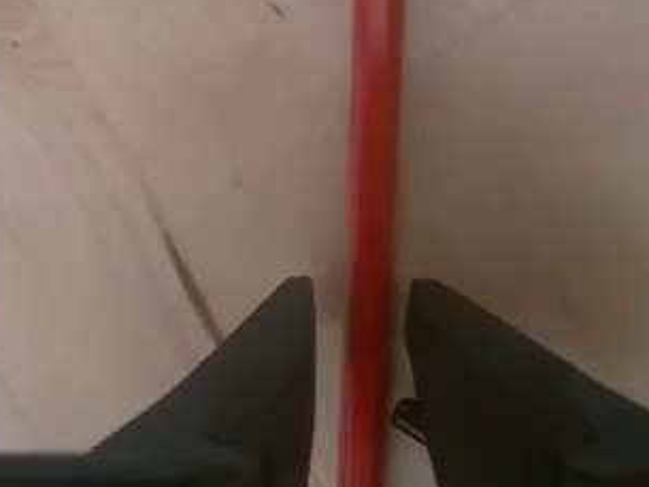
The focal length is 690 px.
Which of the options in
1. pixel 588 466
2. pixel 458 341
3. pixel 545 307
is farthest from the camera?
pixel 545 307

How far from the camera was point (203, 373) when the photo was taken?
7.2cm

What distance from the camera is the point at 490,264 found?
0.107 metres

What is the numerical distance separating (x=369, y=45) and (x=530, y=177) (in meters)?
0.031

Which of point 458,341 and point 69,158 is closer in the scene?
point 458,341

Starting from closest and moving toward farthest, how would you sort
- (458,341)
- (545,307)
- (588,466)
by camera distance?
(588,466), (458,341), (545,307)

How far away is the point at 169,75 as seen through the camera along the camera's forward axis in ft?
0.364

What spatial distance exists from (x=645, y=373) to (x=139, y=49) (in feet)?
0.307

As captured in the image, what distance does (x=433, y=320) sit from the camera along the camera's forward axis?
93 mm

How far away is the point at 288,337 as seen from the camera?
81mm

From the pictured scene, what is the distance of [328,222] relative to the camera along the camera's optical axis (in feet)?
0.361

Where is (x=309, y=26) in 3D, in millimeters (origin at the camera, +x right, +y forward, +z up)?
(-2, 105, 34)

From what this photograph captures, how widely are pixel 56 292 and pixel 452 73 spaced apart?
0.253 feet

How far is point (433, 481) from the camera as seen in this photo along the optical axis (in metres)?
0.114

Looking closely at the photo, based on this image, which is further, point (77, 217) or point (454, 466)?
point (77, 217)

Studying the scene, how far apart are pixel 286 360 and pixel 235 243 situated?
1.65 inches

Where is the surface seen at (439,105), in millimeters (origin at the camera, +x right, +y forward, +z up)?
(17, 104, 21)

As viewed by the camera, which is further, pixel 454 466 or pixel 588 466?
pixel 454 466

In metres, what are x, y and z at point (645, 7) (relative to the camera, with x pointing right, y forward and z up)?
(0.045, 0.096, 0.033)

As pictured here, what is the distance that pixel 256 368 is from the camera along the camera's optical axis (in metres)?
0.072

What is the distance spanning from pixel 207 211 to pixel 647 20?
0.072m

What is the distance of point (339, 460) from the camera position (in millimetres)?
115

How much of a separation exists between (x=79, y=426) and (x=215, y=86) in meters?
0.066
